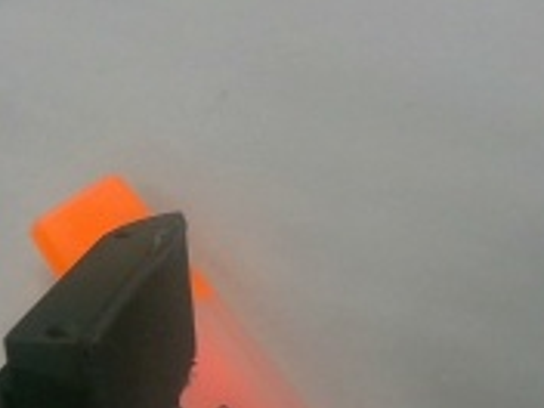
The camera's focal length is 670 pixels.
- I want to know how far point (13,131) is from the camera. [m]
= 0.190
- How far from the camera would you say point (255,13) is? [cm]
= 20.2
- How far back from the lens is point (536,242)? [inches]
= 5.8
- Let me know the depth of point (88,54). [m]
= 0.202
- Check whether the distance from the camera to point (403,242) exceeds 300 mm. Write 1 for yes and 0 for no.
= 0
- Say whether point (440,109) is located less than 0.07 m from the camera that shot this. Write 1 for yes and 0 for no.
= 0
